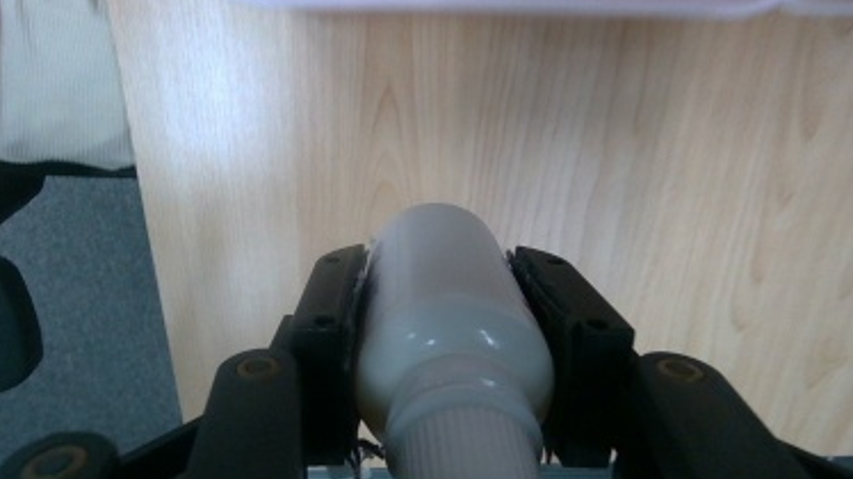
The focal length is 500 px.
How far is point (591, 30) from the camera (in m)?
0.234
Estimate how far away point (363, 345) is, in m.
0.077
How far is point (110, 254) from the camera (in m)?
0.869
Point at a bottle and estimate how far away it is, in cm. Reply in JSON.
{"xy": [455, 368], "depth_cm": 6.9}
